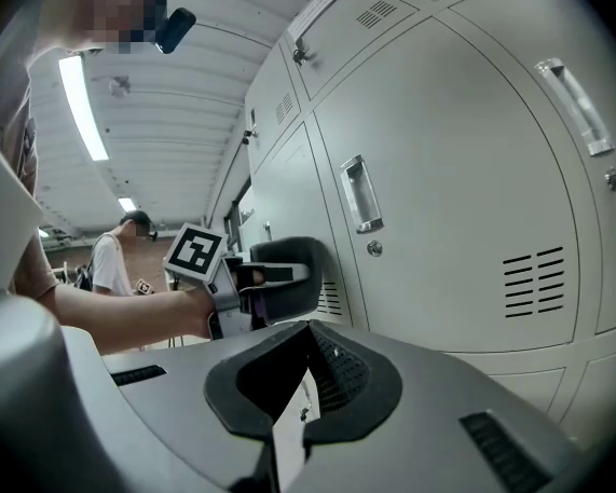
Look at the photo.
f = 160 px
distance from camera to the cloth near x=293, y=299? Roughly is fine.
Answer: 23 centimetres.
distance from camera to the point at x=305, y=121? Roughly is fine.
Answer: 28 centimetres.
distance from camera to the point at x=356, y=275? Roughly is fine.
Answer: 23 centimetres.
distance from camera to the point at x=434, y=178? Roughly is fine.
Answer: 14 centimetres.
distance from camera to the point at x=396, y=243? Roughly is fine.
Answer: 18 centimetres.
